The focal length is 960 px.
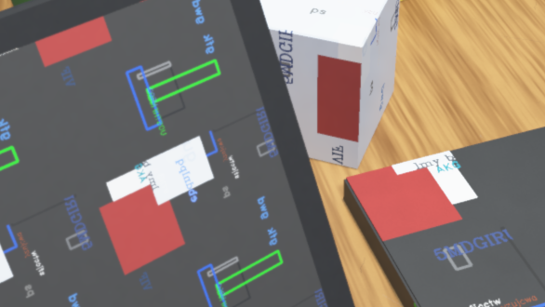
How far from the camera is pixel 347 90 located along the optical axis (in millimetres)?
435

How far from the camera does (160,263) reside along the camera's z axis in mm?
254

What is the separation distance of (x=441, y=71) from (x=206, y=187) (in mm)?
291

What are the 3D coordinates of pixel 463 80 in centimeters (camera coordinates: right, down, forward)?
(10.4, -4.0, 51.5)

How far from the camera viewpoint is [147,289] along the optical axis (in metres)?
0.254

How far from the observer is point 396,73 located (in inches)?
20.55

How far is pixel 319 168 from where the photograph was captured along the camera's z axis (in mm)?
466

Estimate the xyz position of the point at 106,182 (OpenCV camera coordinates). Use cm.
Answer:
(-4.2, 0.7, 24.4)

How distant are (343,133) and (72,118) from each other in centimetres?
23.1

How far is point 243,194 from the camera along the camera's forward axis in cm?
26.4

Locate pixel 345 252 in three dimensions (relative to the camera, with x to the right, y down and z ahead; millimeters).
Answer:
(32, 44, 425)

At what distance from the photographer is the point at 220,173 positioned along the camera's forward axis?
10.24 inches

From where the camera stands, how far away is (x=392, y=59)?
0.488 m

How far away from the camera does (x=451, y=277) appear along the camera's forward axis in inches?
15.52
